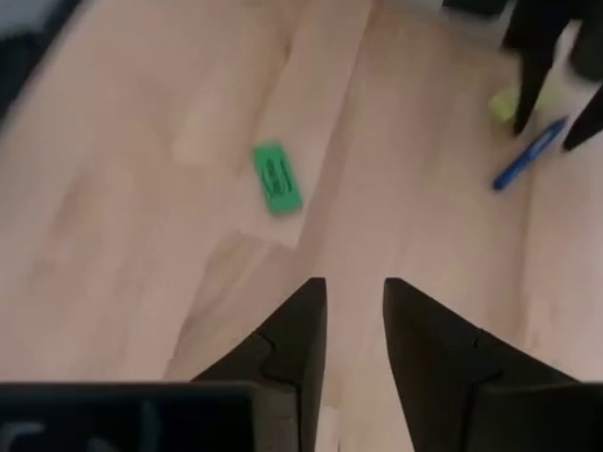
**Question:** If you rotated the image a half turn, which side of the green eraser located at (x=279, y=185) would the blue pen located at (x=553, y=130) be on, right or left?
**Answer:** left

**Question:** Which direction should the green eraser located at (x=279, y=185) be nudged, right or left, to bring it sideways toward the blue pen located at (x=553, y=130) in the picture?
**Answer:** right

